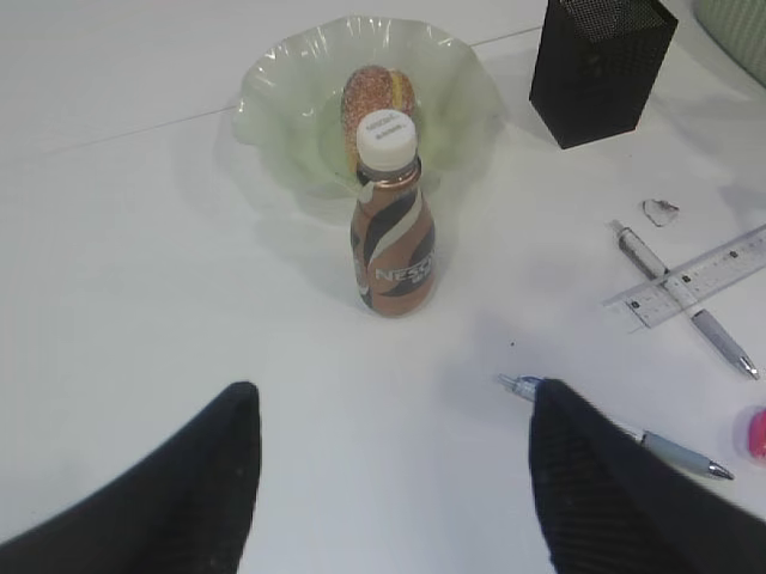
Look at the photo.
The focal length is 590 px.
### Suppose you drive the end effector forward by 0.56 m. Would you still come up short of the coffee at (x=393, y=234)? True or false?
false

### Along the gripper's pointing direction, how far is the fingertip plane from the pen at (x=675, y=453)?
The forward offset of the pen at (x=675, y=453) from the gripper's fingertips along the approach axis is 0.202 m.

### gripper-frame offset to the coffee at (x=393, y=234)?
In the end effector's own frame, reaching the coffee at (x=393, y=234) takes a move of 0.002 m to the right, 0.037 m down and 0.240 m forward.

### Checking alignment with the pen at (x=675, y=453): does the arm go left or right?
In this image, the pen at (x=675, y=453) sits on the gripper's right.

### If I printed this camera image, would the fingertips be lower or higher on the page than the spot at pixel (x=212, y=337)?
The fingertips are lower in the camera image.

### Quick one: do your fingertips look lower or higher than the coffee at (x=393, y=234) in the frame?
The fingertips are lower in the frame.

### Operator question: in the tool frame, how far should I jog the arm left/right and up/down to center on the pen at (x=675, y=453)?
To line the gripper up with the pen at (x=675, y=453) in its own frame, it should move 0.177 m to the right and 0.167 m down.

